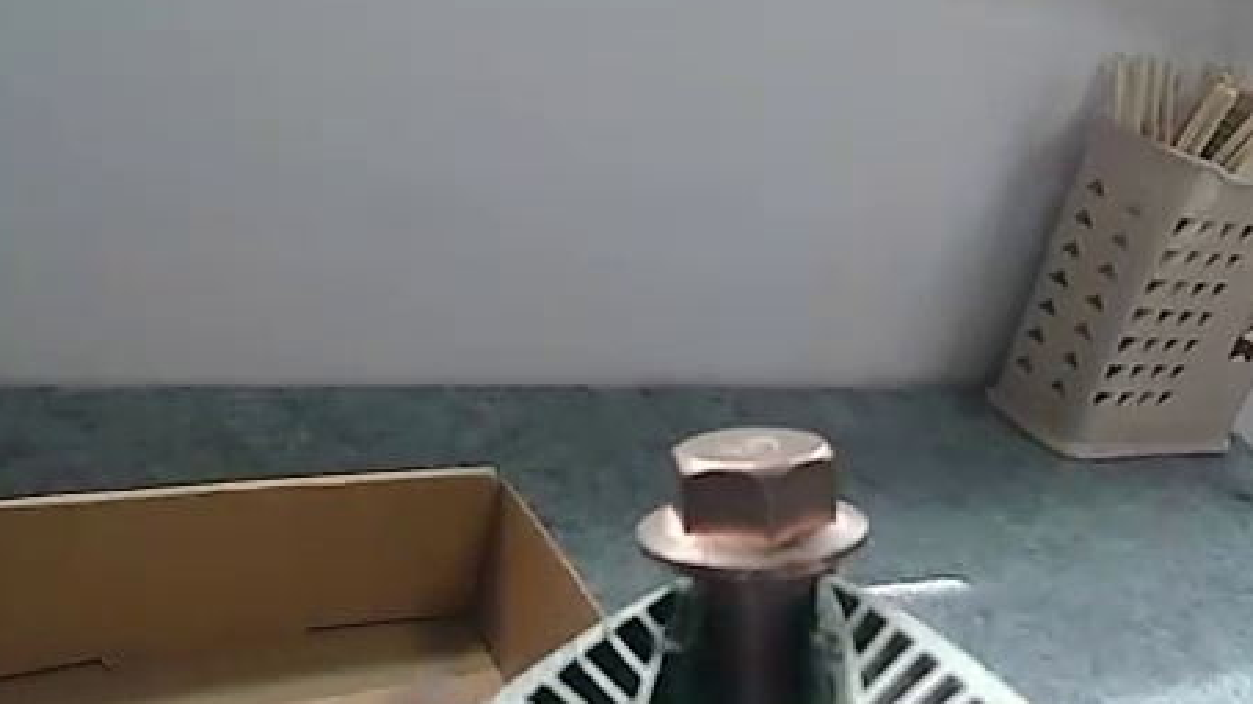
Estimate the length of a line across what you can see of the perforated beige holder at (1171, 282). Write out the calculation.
Actual size ≈ 15.4 cm
Edge pixels: (1109, 456), (1221, 170)
Size in pixels = √((1221 − 1109)² + (456 − 170)²) = 307 px
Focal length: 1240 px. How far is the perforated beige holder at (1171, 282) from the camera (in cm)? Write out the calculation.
Distance from the camera = focal length × actual size / size in pixels = 1240 × 15.4 / 307 = 62.2 cm
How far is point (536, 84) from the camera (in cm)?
44.8
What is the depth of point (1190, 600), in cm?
53.4
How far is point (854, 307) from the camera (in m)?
0.595
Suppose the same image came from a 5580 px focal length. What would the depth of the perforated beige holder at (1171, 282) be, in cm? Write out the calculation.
Distance from the camera = focal length × actual size / size in pixels = 5580 × 15.4 / 307 = 279.9 cm
